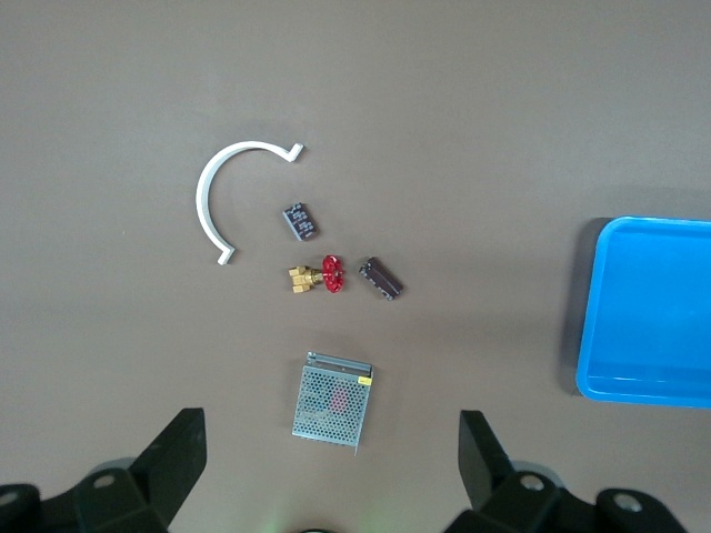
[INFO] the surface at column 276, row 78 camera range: 0.576 metres
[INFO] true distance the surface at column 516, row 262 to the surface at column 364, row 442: 0.354 metres
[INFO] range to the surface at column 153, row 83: 0.581 metres
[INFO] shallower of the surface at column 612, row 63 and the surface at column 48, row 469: the surface at column 612, row 63
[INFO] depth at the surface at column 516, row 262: 0.610 metres
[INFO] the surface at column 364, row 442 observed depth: 0.664 metres
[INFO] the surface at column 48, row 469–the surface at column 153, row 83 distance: 0.621 metres
